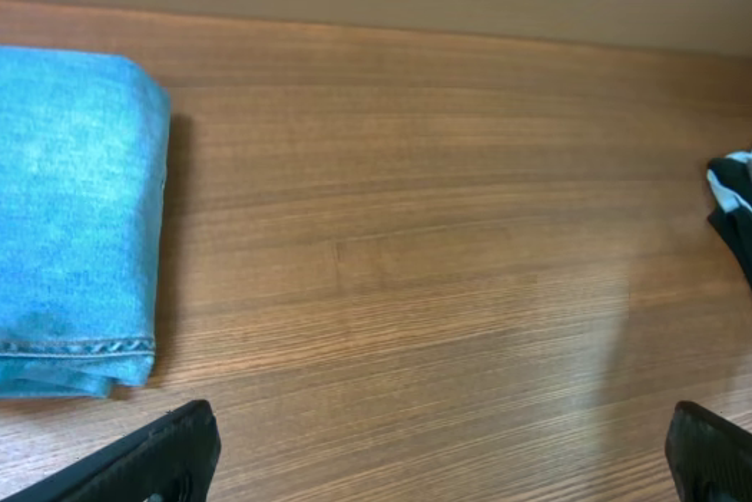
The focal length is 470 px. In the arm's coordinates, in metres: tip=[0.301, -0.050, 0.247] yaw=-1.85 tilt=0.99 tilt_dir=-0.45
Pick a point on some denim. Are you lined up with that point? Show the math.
Denim: pixel (70, 223)
Going straight down, the gripper lands at: (343, 489)
Offset right in the picture ≈ -0.196 m
Offset up in the picture ≈ 0.147 m
Picture right, in the arm's axes = (cos(yaw), sin(yaw)) = (cos(-1.85), sin(-1.85)) = (-0.276, -0.961)
Picture up, in the arm's axes = (-sin(yaw), cos(yaw)) = (0.961, -0.276)
Move = offset right × picture right + offset up × picture up = -0.196 × (-0.276, -0.961) + 0.147 × (0.961, -0.276) = (0.195, 0.148) m
Goal = tip + move = (0.301, -0.050) + (0.195, 0.148) = (0.496, 0.098) m
Length of the move = √(0.195² + 0.148²) = 0.245 m
Lined up (within 0.02 m)? 0.245 ≥ 0.02, so no
